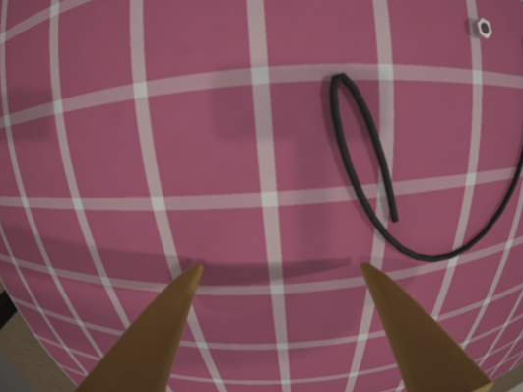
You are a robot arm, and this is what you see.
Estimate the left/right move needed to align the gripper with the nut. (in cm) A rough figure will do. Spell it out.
right eleven centimetres
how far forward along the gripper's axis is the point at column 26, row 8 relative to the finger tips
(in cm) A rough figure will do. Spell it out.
one centimetre
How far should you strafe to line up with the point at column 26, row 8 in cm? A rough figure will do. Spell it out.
left fifteen centimetres
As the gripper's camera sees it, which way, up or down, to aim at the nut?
up
